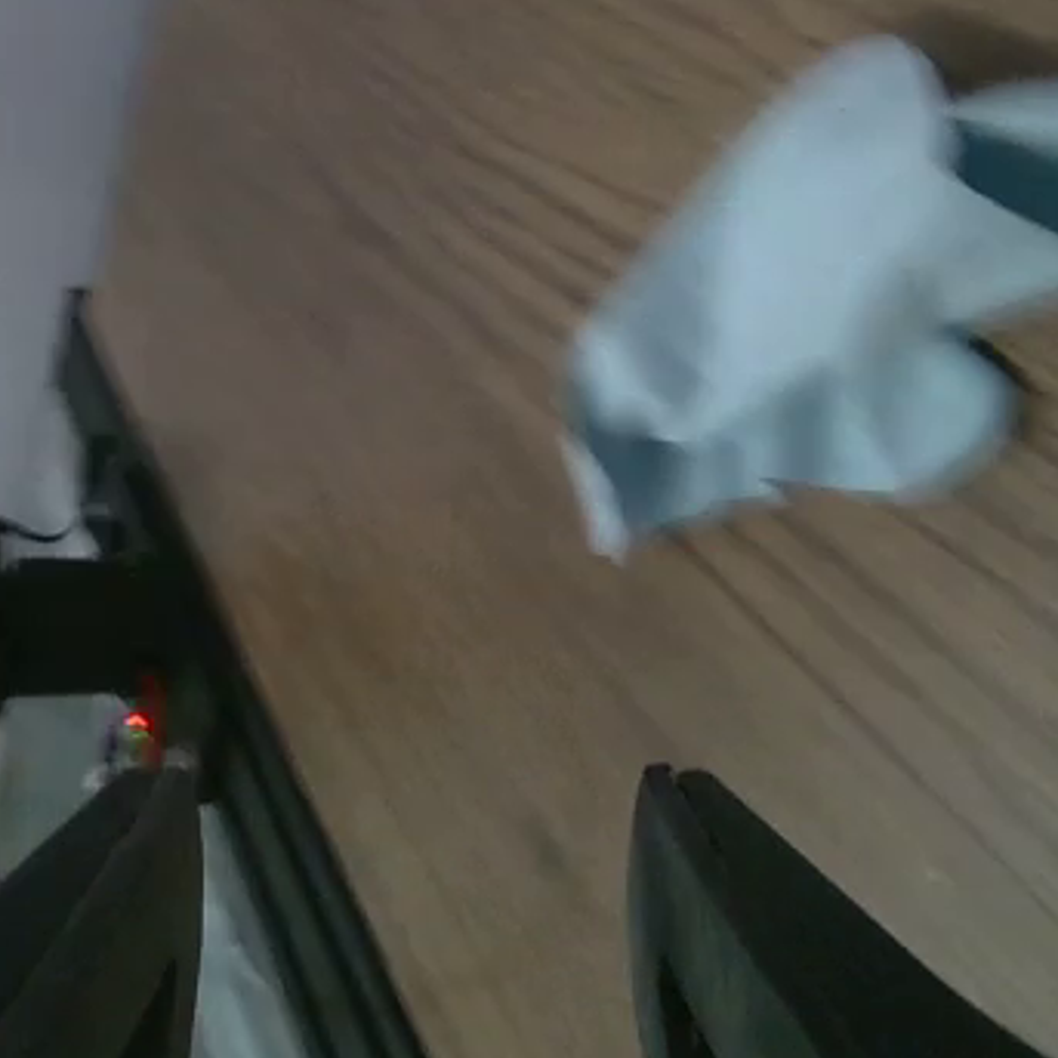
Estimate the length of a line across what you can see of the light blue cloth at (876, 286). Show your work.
Actual size ≈ 7.1 cm
Endpoints: (728, 152), (1013, 411)
Size in pixels = √((1013 - 728)² + (411 - 152)²) = 385 px
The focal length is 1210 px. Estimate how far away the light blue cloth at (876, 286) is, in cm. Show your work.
Distance = focal length · actual size / size in pixels = 1210 · 7.1 / 385 = 22.3 cm
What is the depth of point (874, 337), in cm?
20.5
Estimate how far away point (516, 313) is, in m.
0.327
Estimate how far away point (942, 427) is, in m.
0.205
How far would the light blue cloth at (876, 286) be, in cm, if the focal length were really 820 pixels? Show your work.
Distance = focal length · actual size / size in pixels = 820 · 7.1 / 385 = 15.1 cm
